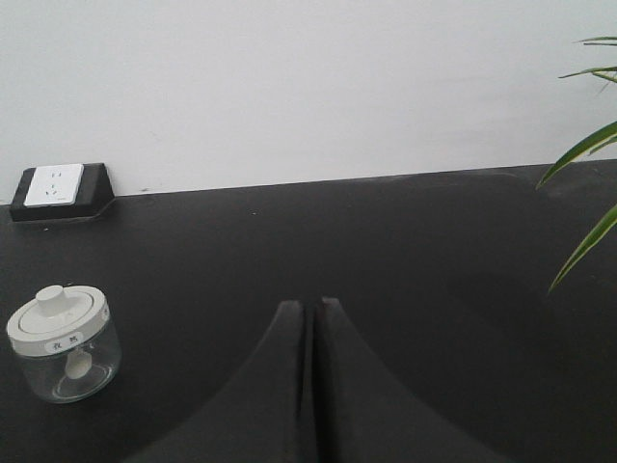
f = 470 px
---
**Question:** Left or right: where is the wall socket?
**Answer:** Left

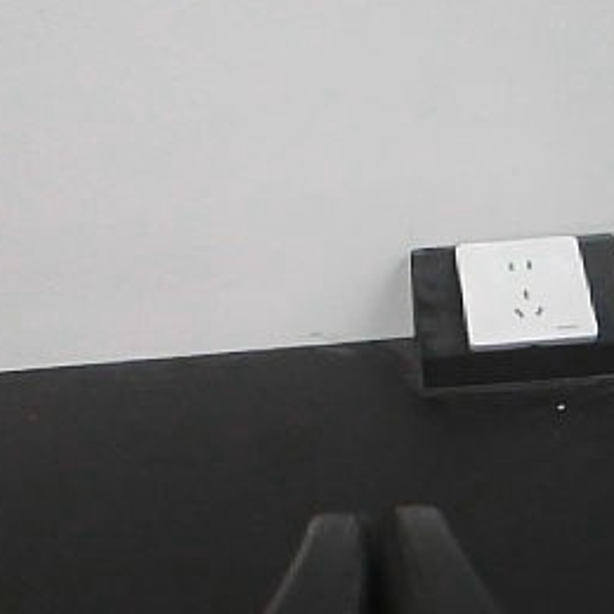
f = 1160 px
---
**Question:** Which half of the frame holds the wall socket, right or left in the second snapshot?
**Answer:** Right

